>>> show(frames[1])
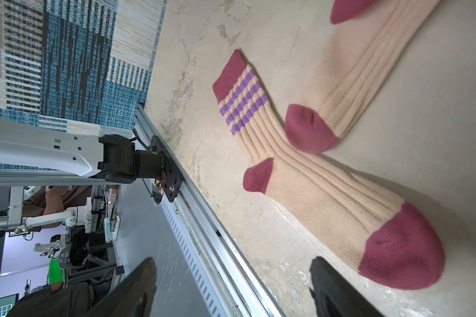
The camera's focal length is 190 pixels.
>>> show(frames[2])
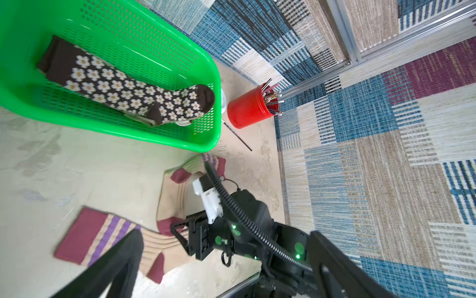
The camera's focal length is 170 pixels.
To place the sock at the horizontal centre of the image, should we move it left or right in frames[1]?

Left

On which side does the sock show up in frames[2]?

Left

